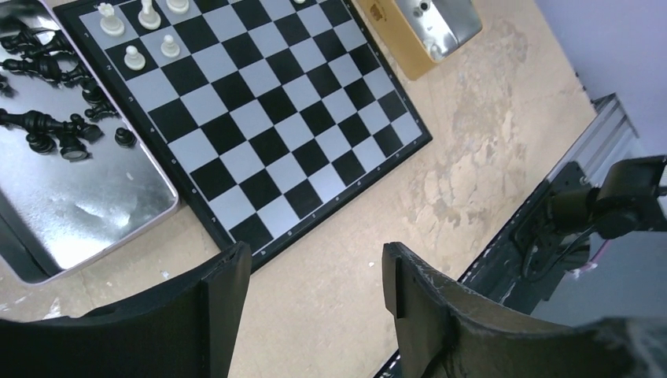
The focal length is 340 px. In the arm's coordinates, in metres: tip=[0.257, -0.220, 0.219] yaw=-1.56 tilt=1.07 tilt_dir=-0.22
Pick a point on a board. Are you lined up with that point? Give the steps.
Board: at (274, 118)
Where the gripper would land if lowered vertically: (248, 254)
Gap right in the image ≈ 0.014 m
Gap up in the image ≈ 0.136 m
Image right, in the arm's axes = (cos(yaw), sin(yaw)) = (cos(-1.56), sin(-1.56)) = (0.011, -1.000)
Image up, in the arm's axes = (-sin(yaw), cos(yaw)) = (1.000, 0.011)
Move = gap right × image right + gap up × image up = 0.014 × (0.011, -1.000) + 0.136 × (1.000, 0.011) = (0.136, -0.013) m
Target = tip + move = (0.257, -0.220) + (0.136, -0.013) = (0.393, -0.233) m
Length of the move = √(0.136² + (-0.013)²) = 0.137 m
Lined up (within 0.02 m)? 0.137 ≥ 0.02, so no
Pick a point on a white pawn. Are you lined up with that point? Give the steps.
White pawn: at (135, 61)
Where the gripper would land if lowered vertically: (248, 254)
Gap right in the image ≈ -0.111 m
Gap up in the image ≈ 0.165 m
Image right, in the arm's axes = (cos(yaw), sin(yaw)) = (cos(-1.56), sin(-1.56)) = (0.011, -1.000)
Image up, in the arm's axes = (-sin(yaw), cos(yaw)) = (1.000, 0.011)
Move = gap right × image right + gap up × image up = -0.111 × (0.011, -1.000) + 0.165 × (1.000, 0.011) = (0.164, 0.113) m
Target = tip + move = (0.257, -0.220) + (0.164, 0.113) = (0.421, -0.107) m
Length of the move = √(0.164² + 0.113²) = 0.199 m
Lined up (within 0.02 m)? 0.199 ≥ 0.02, so no
